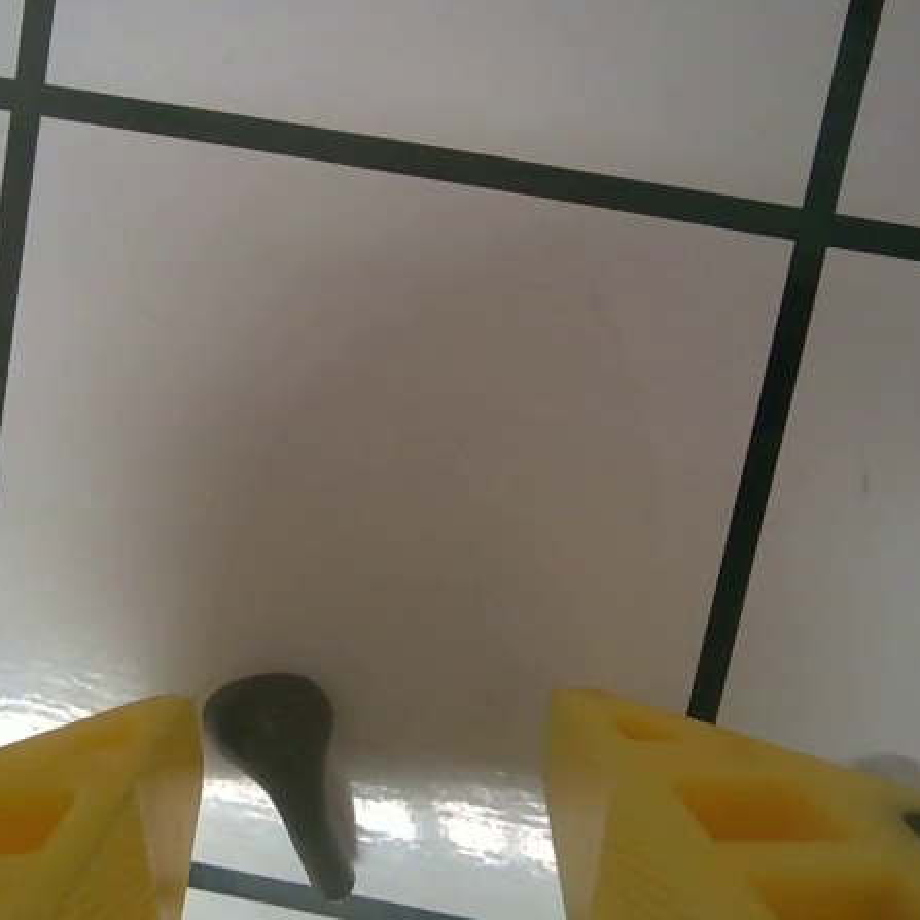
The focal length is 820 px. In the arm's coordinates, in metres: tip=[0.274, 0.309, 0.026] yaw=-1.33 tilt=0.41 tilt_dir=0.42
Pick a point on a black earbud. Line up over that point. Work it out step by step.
Black earbud: at (282, 760)
Where the gripper would land: (379, 685)
Error right in the image ≈ -0.012 m
Error up in the image ≈ -0.006 m
Image right, in the arm's axes = (cos(yaw), sin(yaw)) = (cos(-1.33), sin(-1.33)) = (0.238, -0.971)
Image up, in the arm's axes = (-sin(yaw), cos(yaw)) = (0.971, 0.238)
Move = error right × image right + error up × image up = -0.012 × (0.238, -0.971) + (-0.006) × (0.971, 0.238) = (-0.009, 0.010) m
Goal = tip + move = (0.274, 0.309) + (-0.009, 0.010) = (0.265, 0.319) m
Length of the move = √((-0.009)² + 0.010²) = 0.013 m
Lined up to begin with (within 0.02 m)? 0.013 < 0.02, so yes
